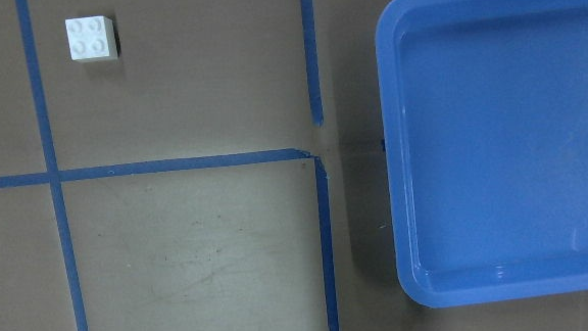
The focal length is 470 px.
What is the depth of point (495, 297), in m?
0.41
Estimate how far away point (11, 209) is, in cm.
43.6
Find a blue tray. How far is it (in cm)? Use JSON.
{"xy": [504, 71], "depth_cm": 40.8}
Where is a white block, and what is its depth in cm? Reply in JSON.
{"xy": [92, 43], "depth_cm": 38.6}
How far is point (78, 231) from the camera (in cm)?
44.0
